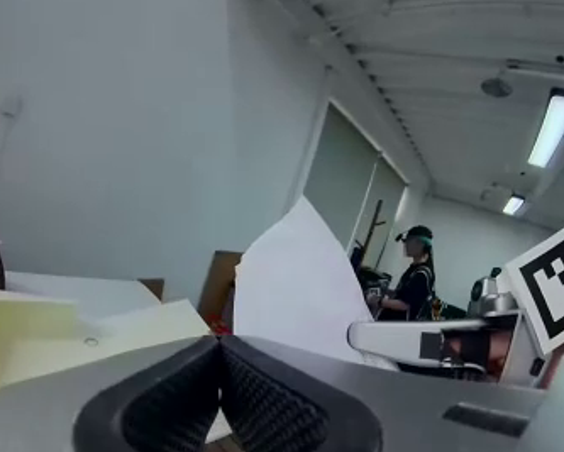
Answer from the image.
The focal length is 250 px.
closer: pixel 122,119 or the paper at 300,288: The paper at 300,288
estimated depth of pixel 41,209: 0.826 m
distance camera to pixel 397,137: 3.235 m
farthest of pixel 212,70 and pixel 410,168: Pixel 410,168
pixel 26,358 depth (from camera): 0.289 m
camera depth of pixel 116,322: 0.507 m
